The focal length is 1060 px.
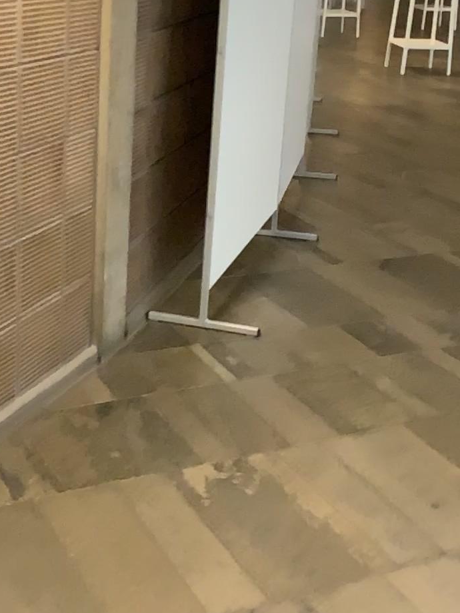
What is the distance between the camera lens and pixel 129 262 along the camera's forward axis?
385 cm

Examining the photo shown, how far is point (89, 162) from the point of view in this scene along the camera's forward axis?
11.0ft

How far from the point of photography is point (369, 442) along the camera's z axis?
3.25 m

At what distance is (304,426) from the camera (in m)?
3.32

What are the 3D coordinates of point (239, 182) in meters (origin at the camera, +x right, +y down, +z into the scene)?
(0.04, -0.53, 4.48)

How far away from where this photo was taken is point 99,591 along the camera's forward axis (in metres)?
2.50

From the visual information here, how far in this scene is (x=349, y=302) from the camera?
433 cm

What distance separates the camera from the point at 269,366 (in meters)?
3.72

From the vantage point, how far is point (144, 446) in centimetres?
314

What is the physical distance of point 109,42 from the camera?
3342mm

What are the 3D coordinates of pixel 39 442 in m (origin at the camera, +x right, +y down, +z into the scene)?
(-0.55, 0.39, 3.12)

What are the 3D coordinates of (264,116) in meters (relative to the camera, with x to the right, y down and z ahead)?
(0.15, -0.83, 4.59)
